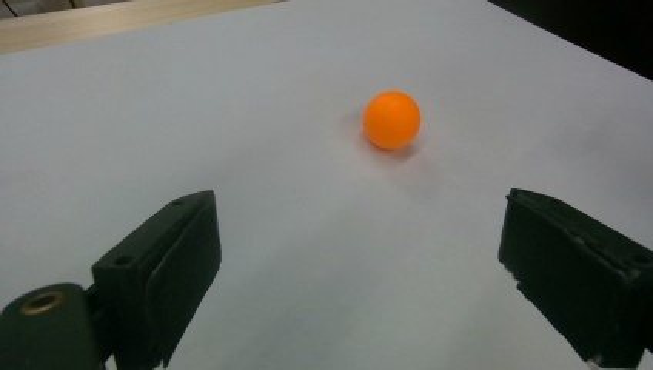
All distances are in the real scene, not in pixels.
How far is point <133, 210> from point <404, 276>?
150 mm
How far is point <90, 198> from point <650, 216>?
366 mm
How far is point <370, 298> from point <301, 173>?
88 mm
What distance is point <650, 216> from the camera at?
237 mm
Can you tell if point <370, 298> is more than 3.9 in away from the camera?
yes
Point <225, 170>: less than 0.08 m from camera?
no
